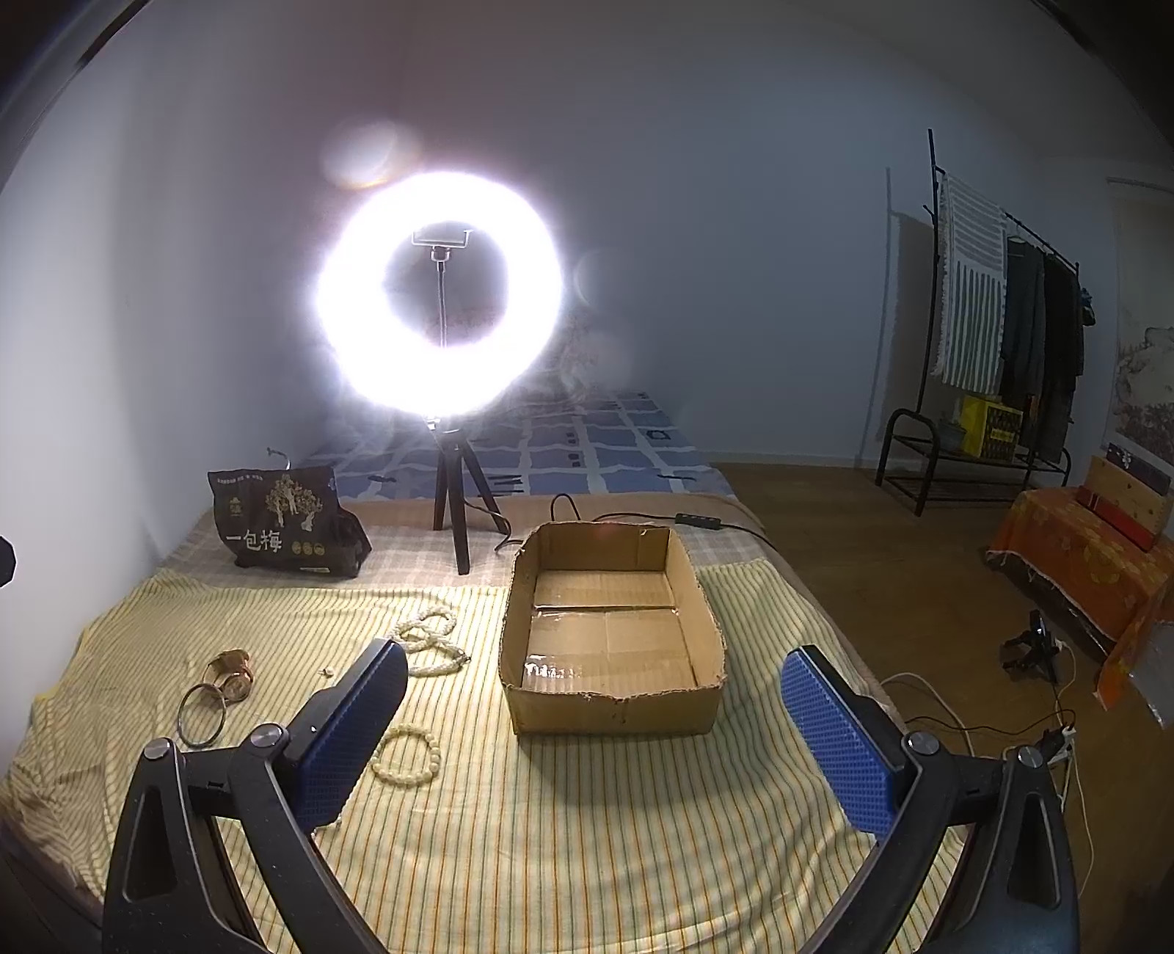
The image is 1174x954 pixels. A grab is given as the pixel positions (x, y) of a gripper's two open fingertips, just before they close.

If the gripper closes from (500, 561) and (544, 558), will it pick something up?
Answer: No

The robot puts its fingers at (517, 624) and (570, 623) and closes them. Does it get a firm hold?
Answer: No

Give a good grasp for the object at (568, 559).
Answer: [[489, 622], [542, 621]]

